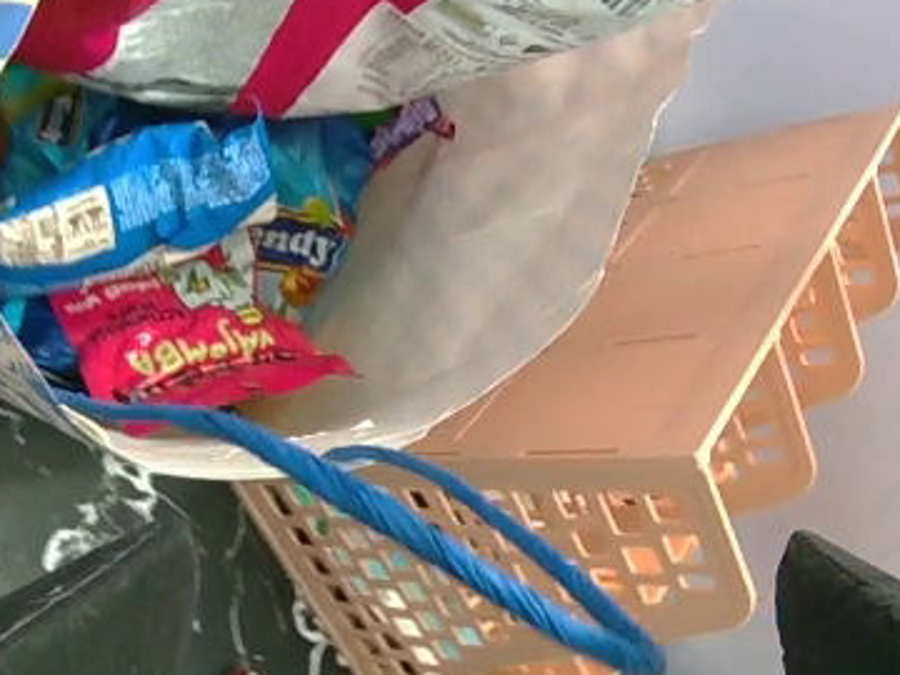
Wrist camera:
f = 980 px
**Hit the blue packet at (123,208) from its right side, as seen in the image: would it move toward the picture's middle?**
no

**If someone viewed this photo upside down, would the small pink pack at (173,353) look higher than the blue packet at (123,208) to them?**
yes

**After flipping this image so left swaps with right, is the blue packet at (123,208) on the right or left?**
right

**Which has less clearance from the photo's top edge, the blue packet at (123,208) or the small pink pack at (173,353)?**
the blue packet

